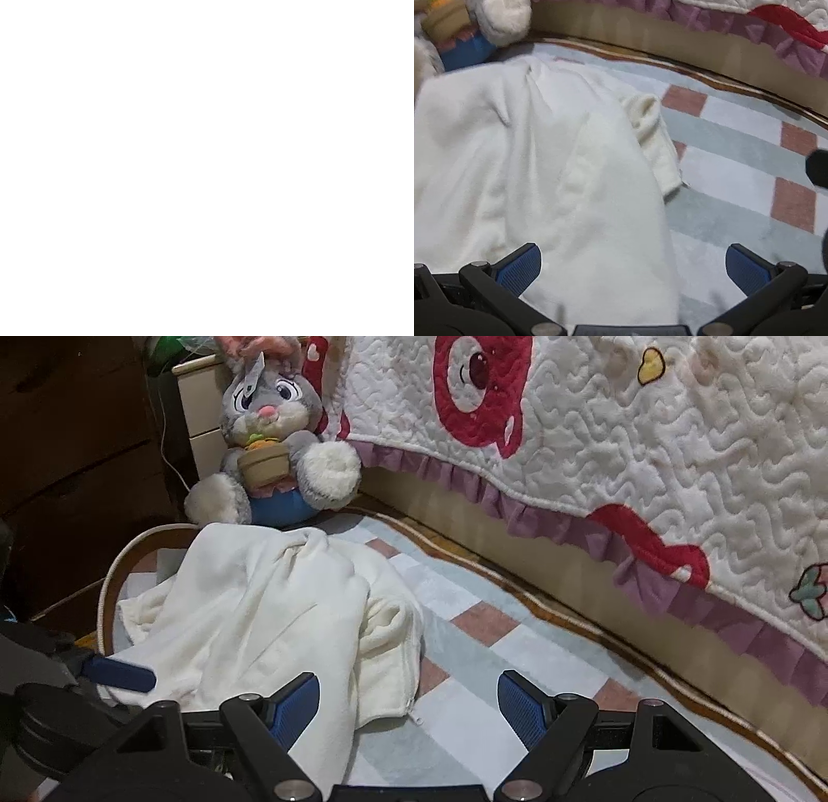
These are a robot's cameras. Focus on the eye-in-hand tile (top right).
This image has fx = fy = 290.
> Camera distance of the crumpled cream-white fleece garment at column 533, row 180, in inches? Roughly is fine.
11 inches
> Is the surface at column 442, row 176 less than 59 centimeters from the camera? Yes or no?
Yes
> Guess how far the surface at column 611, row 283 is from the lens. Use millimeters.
262 millimeters
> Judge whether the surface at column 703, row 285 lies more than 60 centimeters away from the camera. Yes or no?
No
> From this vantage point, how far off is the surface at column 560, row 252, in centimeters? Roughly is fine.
26 centimeters
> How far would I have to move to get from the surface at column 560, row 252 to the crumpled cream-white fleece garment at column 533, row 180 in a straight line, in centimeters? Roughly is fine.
8 centimeters
